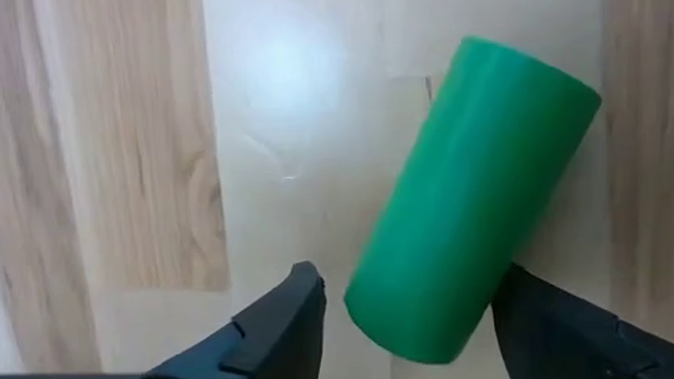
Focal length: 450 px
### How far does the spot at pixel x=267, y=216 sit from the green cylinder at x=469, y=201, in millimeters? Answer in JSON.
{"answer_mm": 57}

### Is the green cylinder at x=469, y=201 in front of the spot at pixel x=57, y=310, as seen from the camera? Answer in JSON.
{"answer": true}

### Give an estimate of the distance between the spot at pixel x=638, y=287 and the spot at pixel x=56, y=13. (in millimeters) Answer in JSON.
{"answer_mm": 158}

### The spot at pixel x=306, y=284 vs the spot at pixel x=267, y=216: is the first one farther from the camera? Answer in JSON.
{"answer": false}

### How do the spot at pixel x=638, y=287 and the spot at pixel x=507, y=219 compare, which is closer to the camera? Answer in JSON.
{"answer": "spot at pixel x=507, y=219"}

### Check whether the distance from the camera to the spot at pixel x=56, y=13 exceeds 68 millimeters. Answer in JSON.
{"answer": true}

